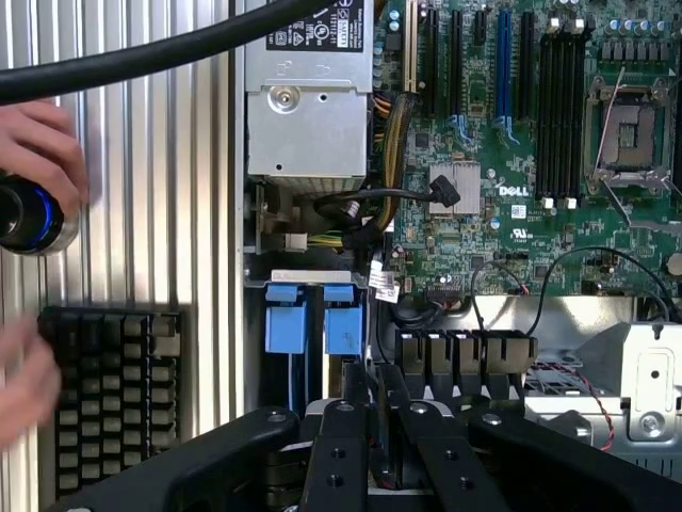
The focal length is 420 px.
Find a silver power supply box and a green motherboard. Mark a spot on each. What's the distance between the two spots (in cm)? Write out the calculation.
Silver power supply box: at (309, 72), depth ≈ 21.6 cm
Green motherboard: at (517, 75), depth ≈ 36.3 cm
Difference in the image plane ≈ 18.2 cm
Depth difference = 36.3 - 21.6 = 14.7 cm
Distance = sqrt(difference in the image plane^2 + depth difference^2) = sqrt(18.2^2 + 14.7^2) = 23.4 cm
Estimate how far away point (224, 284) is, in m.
0.392
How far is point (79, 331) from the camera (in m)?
0.366
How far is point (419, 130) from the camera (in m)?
0.368
